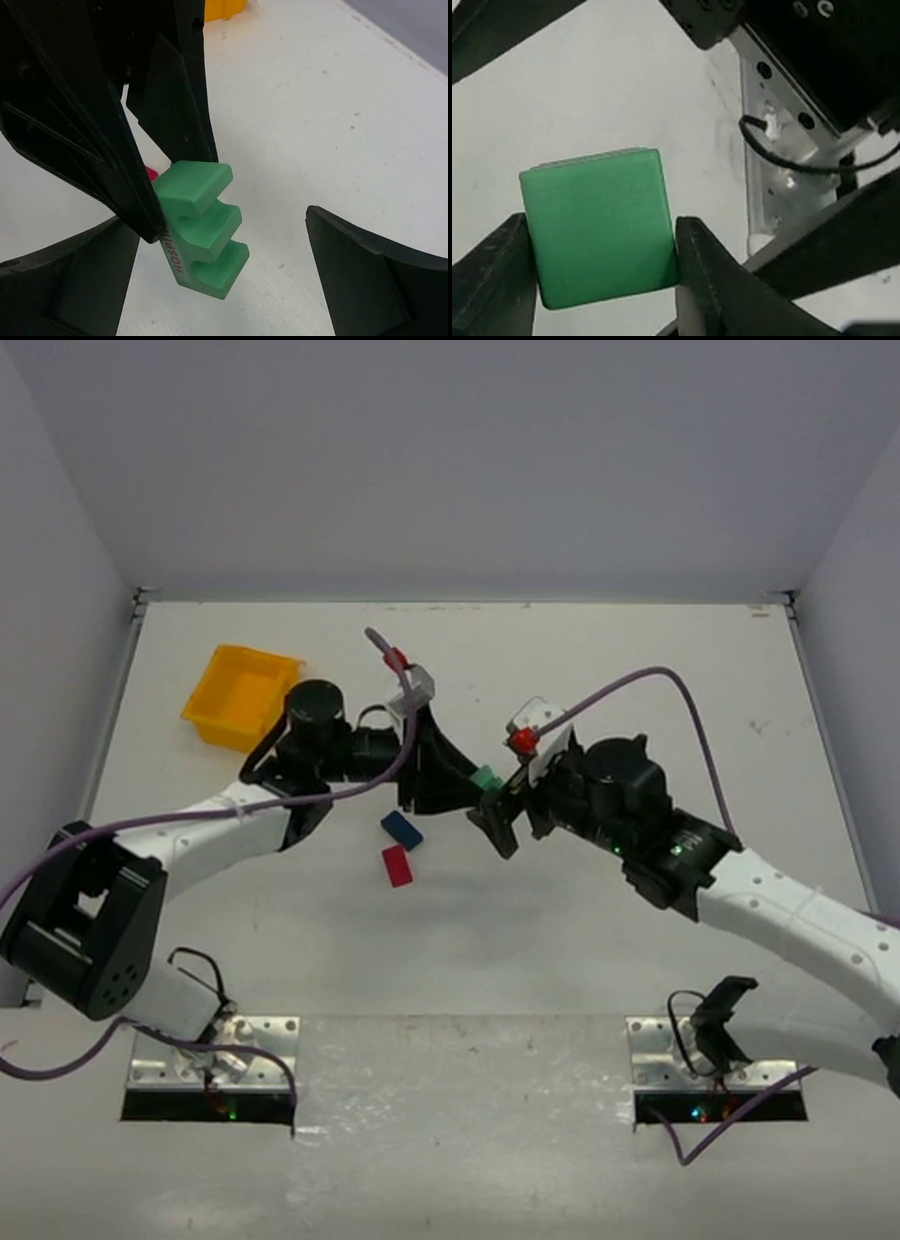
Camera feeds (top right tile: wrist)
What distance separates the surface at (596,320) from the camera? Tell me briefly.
38.7 cm.
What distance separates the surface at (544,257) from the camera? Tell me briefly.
14.8 cm.
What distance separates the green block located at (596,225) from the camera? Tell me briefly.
14.9 cm.
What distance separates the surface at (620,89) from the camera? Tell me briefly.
50.9 cm.
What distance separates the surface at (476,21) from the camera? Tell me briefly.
16.0 cm.
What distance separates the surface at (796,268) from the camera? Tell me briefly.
14.8 cm.
